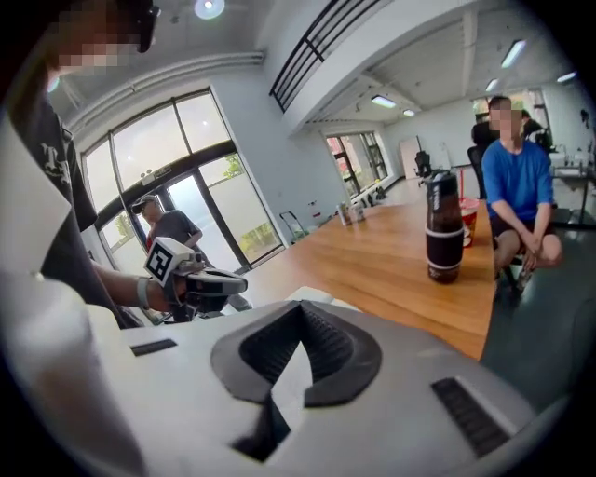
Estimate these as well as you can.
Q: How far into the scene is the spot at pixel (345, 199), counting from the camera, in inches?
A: 153.1 inches
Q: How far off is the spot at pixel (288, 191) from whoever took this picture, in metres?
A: 3.051 metres
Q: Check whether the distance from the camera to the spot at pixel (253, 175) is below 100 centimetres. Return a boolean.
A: False
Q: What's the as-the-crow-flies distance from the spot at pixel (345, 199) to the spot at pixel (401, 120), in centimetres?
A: 460.5 centimetres
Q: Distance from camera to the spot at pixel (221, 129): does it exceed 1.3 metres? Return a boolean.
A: True
